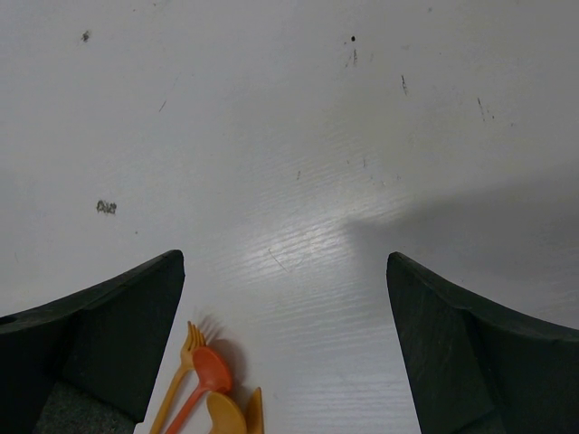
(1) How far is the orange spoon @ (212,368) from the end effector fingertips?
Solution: 0.162 m
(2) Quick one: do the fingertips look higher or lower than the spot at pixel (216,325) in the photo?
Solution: Higher
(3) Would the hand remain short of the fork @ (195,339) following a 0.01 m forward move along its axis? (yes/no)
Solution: Yes
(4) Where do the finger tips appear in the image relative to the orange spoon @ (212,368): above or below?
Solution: Above
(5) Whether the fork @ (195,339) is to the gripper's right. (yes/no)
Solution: No
